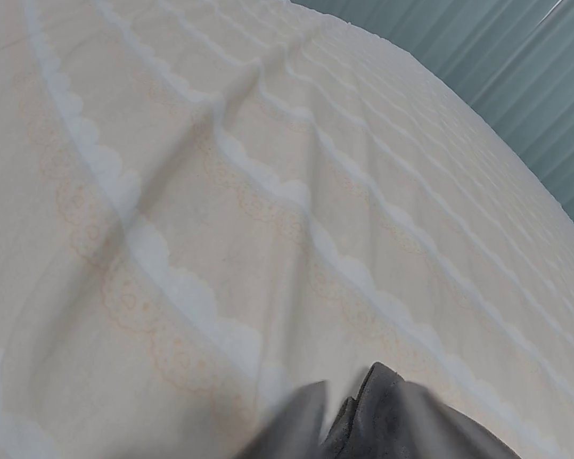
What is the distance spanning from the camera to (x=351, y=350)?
0.385 feet

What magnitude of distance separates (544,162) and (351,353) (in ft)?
5.15

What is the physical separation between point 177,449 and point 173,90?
7.83 inches

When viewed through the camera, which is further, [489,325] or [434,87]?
[434,87]

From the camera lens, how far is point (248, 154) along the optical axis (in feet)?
0.56

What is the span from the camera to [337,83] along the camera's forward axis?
12.44 inches

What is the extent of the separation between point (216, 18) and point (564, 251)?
72.1cm

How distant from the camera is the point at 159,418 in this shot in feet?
0.25

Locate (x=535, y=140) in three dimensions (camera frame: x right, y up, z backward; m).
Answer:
(1.202, 0.480, -0.984)

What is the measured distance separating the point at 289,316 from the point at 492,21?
164.5 cm

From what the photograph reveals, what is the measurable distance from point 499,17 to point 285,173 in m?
1.58

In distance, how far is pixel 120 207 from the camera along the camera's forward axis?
0.357 ft

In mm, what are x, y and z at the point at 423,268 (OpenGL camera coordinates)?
(92, -26, -171)

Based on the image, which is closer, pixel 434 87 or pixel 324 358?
pixel 324 358

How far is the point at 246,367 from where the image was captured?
0.10 m

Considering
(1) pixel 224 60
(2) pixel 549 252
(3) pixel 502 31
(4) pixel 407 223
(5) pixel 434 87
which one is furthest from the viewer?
(3) pixel 502 31

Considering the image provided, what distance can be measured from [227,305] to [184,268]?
23mm

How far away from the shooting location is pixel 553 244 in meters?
0.36

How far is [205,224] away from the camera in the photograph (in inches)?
5.10

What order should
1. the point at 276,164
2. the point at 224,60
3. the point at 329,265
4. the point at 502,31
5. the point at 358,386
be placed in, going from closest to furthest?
the point at 358,386 < the point at 329,265 < the point at 276,164 < the point at 224,60 < the point at 502,31

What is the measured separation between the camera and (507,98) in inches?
40.05

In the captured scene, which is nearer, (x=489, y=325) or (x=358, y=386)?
(x=358, y=386)

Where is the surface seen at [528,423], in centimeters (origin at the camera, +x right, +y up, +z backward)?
(15.8, -13.7, -11.5)
